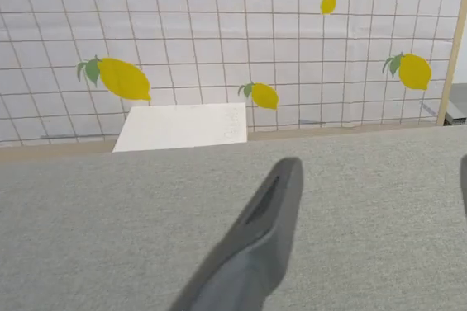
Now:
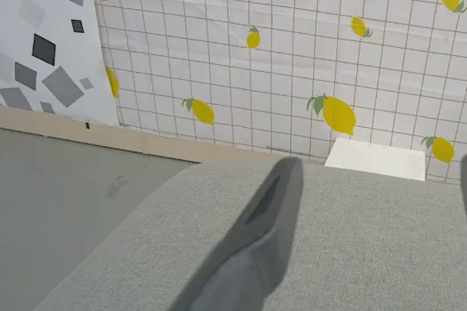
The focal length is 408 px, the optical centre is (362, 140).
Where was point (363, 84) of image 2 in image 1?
[144, 36]
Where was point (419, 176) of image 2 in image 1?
[241, 133]
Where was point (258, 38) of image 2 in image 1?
out of view
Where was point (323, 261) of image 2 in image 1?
out of view
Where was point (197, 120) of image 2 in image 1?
out of view
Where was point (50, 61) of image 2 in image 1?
out of view
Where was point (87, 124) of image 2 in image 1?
out of view
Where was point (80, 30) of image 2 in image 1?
out of view
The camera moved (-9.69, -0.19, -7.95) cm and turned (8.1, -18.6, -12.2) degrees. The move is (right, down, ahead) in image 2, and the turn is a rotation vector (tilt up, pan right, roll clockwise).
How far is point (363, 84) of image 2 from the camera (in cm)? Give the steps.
In image 1: (144, 36)
Lens distortion: small
Corrected for the turn = (144, 36) rotated by (-8.1, 18.6, 12.2) degrees = (314, 78)
Shift in x = 314 − 363 = -49 px
Pixels from centre = 314 − 362 = -48 px
Depth = (focal length × move right − pixels from centre × move ahead) ÷ shift = (408 × (-9.69) − (-48) × (-7.95)) ÷ (-49) = (-3953.52 − 381.6) ÷ (-49) = -4335.12 ÷ (-49) = 88.5 cm
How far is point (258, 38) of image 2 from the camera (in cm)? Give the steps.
In image 1: out of view, so can't triangulate
Depth ≈ 86.1 cm
